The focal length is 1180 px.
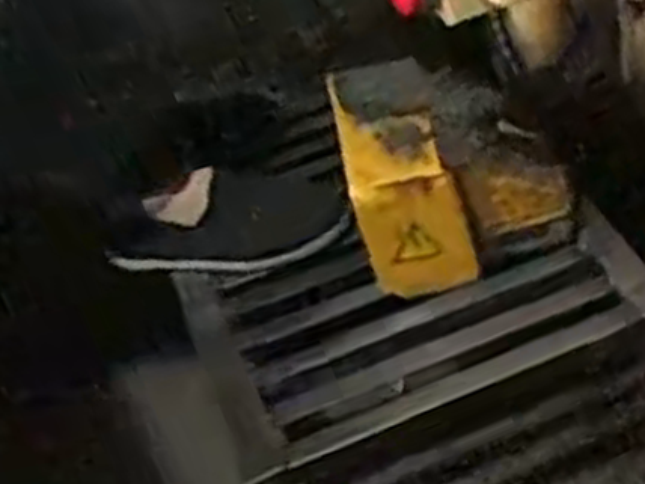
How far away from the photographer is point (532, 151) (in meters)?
1.28

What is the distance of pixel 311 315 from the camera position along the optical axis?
1230 mm

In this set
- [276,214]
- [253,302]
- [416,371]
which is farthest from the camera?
[276,214]

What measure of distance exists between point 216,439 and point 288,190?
338 millimetres

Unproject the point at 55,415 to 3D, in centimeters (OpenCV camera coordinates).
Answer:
(-25.2, 16.7, 118.1)

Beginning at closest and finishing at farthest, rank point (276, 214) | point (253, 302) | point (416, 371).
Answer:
point (416, 371), point (253, 302), point (276, 214)

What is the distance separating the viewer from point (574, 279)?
1201 millimetres

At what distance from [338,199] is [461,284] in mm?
276

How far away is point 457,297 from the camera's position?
1196 mm

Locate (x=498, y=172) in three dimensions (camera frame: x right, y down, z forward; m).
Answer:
(0.175, -0.070, 1.172)

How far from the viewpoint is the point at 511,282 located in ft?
3.93

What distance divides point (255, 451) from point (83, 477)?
17.4 centimetres

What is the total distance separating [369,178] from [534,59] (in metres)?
0.32

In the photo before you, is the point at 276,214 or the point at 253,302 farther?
the point at 276,214

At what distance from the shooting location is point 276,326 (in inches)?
48.70

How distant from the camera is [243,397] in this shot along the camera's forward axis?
116.6cm

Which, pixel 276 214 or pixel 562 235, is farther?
pixel 276 214

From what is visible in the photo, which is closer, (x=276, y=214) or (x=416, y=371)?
(x=416, y=371)

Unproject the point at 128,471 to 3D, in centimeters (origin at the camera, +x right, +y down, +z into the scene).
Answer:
(-18.6, 22.5, 119.1)

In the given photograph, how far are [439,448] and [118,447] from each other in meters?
0.33

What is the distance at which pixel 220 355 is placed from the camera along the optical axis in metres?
1.22

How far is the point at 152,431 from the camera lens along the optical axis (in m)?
1.18

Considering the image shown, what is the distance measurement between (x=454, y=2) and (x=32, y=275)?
0.53 m
